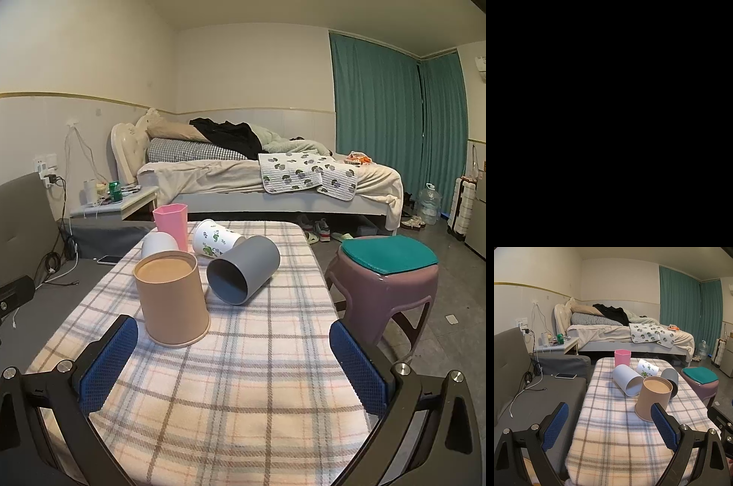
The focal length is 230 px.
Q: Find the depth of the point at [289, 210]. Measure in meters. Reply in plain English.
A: The depth is 1.537 metres.
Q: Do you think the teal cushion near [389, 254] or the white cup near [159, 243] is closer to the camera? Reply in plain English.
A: The white cup, I think.
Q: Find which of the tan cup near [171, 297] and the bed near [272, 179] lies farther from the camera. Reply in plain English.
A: Farther: the bed
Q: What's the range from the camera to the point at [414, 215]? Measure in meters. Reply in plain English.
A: 2.216 metres or so.
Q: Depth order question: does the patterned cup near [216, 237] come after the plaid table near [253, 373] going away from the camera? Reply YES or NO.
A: YES
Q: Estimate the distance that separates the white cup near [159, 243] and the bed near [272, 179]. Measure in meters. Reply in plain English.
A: That's roughly 1.236 metres.
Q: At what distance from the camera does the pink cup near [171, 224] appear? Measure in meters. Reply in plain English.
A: It's roughly 0.421 metres from the lens.
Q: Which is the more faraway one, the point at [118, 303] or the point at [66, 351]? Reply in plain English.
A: The point at [118, 303] is farther.
